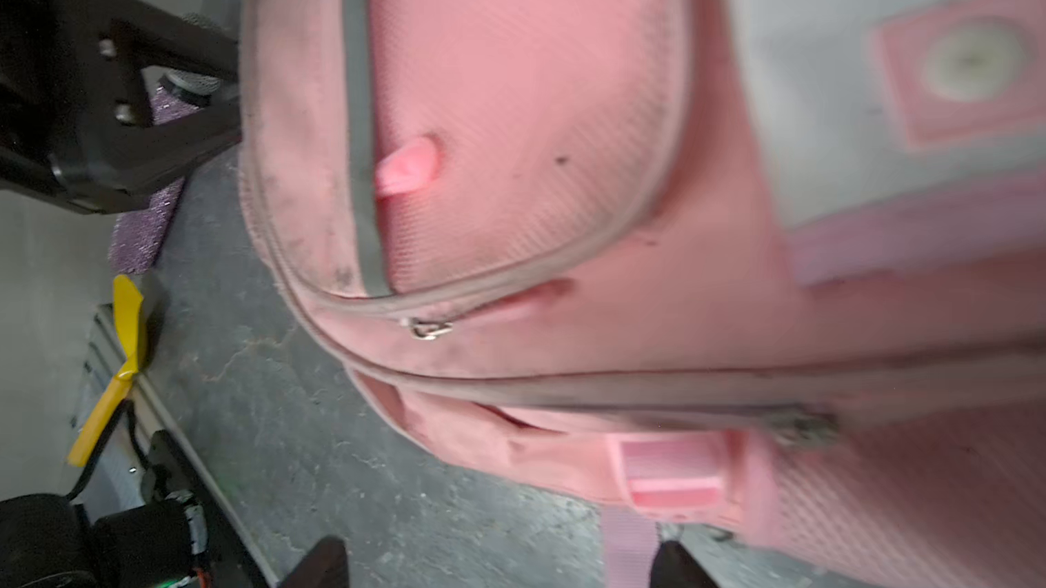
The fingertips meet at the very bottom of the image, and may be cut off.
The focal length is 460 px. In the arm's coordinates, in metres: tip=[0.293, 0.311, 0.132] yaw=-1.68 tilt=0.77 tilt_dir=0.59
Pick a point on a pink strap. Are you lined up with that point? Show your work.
Pink strap: pixel (628, 532)
Where the gripper would land if lowered vertically: (605, 490)
Error right in the image ≈ -0.014 m (measured in the arm's xy plane; from this camera angle, the point appears right of the landing spot)
Error up in the image ≈ -0.035 m
Image right, in the arm's axes = (cos(yaw), sin(yaw)) = (cos(-1.68), sin(-1.68)) = (-0.109, -0.994)
Image up, in the arm's axes = (-sin(yaw), cos(yaw)) = (0.994, -0.109)
Move = error right × image right + error up × image up = -0.014 × (-0.109, -0.994) + (-0.035) × (0.994, -0.109) = (-0.033, 0.018) m
Target = tip + move = (0.293, 0.311) + (-0.033, 0.018) = (0.260, 0.329) m
Distance to move = √((-0.033)² + 0.018²) = 0.038 m
Lined up (within 0.02 m)? 0.038 ≥ 0.02, so no
